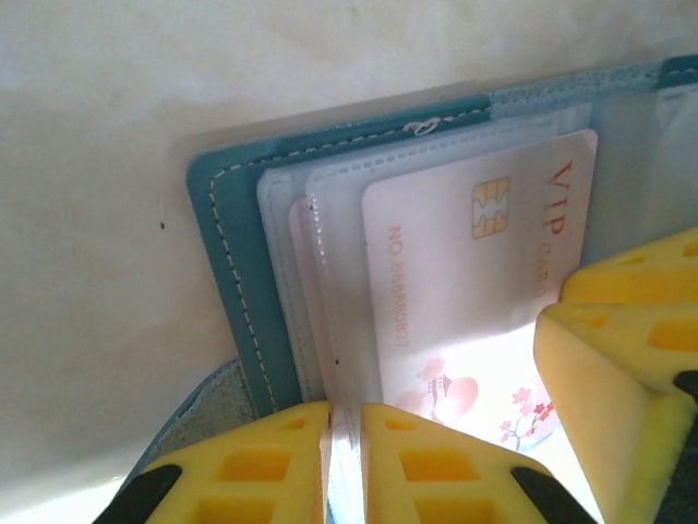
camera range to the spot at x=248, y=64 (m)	0.07
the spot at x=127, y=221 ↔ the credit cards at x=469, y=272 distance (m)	0.07
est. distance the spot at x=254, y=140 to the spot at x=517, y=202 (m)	0.06
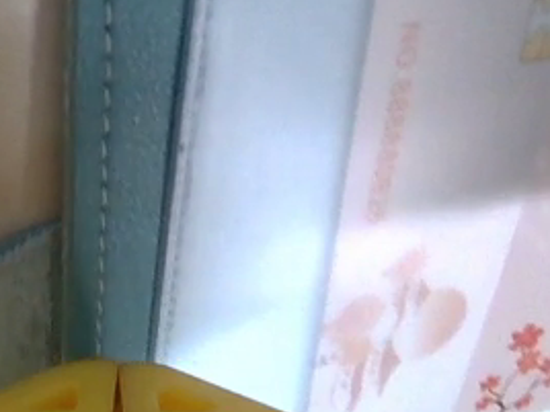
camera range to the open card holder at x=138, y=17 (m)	0.08
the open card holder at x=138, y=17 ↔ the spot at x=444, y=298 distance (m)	0.07
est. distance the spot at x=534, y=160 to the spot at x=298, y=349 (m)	0.04
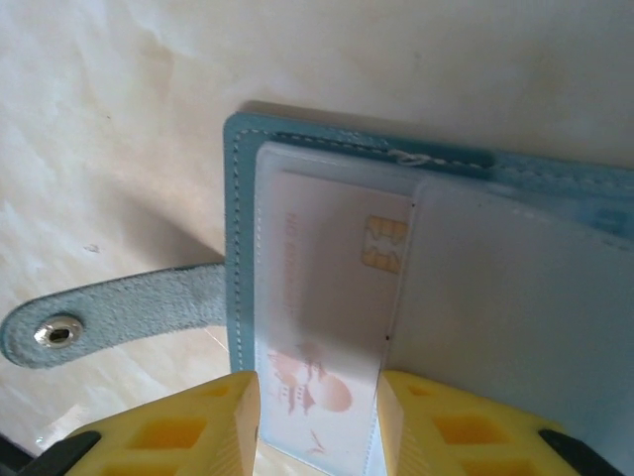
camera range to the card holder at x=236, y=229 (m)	0.10
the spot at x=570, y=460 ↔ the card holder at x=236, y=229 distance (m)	0.08
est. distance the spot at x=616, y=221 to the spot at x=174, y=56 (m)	0.10
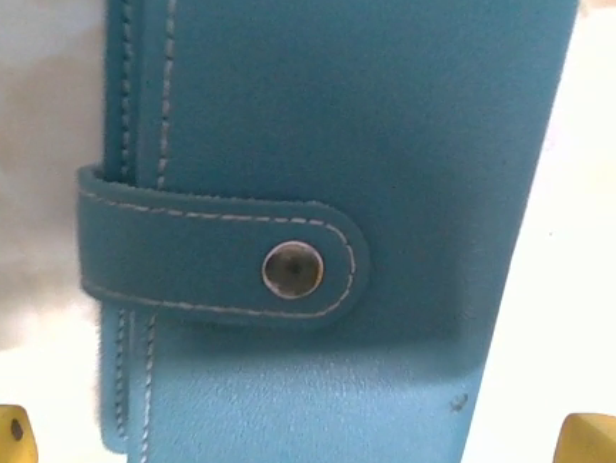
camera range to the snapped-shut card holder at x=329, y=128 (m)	0.09
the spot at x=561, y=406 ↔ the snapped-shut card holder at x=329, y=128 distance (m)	0.11
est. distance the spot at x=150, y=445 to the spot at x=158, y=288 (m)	0.04
